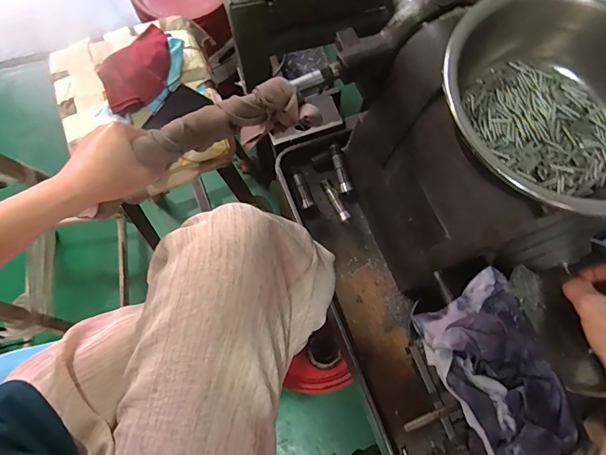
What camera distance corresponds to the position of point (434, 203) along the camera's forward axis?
0.420m

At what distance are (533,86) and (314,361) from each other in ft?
2.184

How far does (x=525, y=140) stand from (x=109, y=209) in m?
0.412

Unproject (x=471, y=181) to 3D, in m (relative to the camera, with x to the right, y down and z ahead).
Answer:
(0.149, -0.041, 0.354)

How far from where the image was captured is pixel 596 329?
29.0cm

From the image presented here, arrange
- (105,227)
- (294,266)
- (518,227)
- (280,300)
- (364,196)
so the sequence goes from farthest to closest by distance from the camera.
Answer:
(105,227) > (364,196) > (294,266) > (280,300) > (518,227)

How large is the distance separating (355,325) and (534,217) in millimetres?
304

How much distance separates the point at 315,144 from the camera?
1.987 feet

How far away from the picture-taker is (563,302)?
39.1 cm

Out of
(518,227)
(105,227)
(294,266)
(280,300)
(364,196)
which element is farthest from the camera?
(105,227)

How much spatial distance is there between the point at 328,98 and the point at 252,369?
44.4 cm

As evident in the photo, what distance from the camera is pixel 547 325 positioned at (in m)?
0.397

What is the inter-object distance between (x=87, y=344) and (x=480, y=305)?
0.373m

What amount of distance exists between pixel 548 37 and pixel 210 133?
0.976 ft

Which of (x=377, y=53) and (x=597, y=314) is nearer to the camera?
(x=597, y=314)

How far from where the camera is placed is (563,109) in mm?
334

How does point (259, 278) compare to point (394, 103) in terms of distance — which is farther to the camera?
point (394, 103)

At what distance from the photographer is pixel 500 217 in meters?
0.340

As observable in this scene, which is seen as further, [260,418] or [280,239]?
[280,239]

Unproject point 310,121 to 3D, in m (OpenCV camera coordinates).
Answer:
(0.007, -0.103, 0.389)

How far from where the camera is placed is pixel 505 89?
0.338m

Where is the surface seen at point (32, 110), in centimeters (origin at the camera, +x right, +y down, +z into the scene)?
(-95.6, -41.2, 141.2)

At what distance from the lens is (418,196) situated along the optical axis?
0.446 m
